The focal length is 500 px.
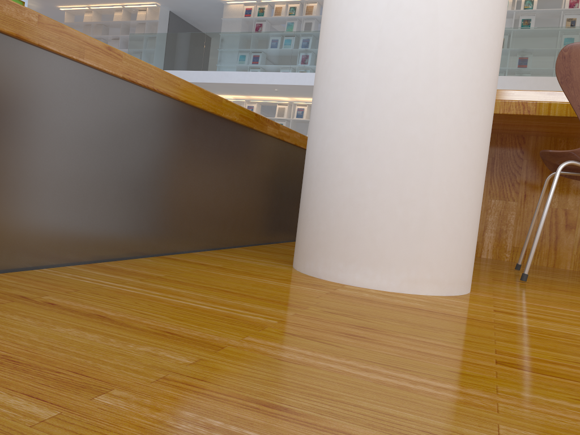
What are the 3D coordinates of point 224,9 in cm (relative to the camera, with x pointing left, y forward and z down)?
(140, 1073, -445)

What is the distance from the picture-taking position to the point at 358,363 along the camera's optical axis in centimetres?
54

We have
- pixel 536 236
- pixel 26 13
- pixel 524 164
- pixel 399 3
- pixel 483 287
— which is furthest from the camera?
pixel 524 164

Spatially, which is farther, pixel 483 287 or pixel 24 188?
pixel 483 287

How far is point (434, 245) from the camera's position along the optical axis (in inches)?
40.7

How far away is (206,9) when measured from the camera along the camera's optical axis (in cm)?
1133

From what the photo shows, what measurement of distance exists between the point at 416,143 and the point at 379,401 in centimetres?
68

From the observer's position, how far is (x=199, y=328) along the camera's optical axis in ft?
1.98

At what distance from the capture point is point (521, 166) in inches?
86.0

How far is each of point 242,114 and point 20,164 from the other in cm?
74

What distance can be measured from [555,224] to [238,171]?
145cm

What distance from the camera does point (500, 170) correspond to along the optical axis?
2.22 m

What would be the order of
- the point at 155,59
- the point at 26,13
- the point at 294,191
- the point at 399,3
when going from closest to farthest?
the point at 26,13
the point at 399,3
the point at 294,191
the point at 155,59

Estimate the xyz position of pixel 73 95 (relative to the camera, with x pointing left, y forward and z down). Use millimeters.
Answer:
(379, 878, -213)

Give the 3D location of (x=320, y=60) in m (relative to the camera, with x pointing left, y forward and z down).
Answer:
(-0.07, 1.17, -0.36)

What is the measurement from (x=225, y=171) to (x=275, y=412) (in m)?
1.07

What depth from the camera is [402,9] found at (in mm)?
1012

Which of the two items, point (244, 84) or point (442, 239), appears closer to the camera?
point (442, 239)

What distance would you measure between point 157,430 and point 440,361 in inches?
14.0

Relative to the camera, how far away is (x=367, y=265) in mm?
1035

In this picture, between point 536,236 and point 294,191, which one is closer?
point 536,236

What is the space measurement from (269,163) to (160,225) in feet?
1.95

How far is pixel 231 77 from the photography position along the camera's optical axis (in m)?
9.29
